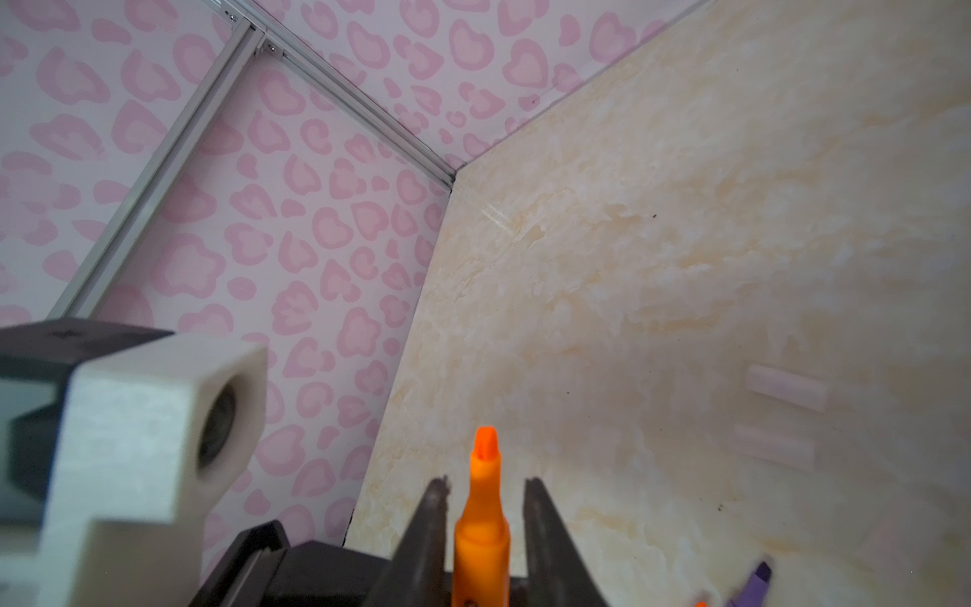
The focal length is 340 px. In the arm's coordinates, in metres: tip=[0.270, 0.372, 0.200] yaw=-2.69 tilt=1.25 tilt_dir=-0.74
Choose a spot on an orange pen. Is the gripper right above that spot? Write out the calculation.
Orange pen: pixel (484, 542)
Spot straight below the gripper: (727, 534)
Offset right in the image: about 0.010 m (measured in the arm's xy plane; from this camera angle, the point appears left of the landing spot)
Offset up in the image: about -0.010 m
Image right, in the arm's axes = (cos(yaw), sin(yaw)) = (cos(-2.69), sin(-2.69)) = (-0.900, -0.436)
Image up, in the arm's axes = (-sin(yaw), cos(yaw)) = (0.436, -0.900)
Move = offset right * image right + offset up * image up = 0.010 * (-0.900, -0.436) + (-0.010) * (0.436, -0.900) = (-0.013, 0.005) m
Goal = tip + move = (0.270, 0.372) + (-0.013, 0.005) = (0.257, 0.377) m
Distance to move = sqrt((-0.013)^2 + 0.005^2) = 0.014 m
Lined up (within 0.02 m)? 0.014 < 0.02, so yes
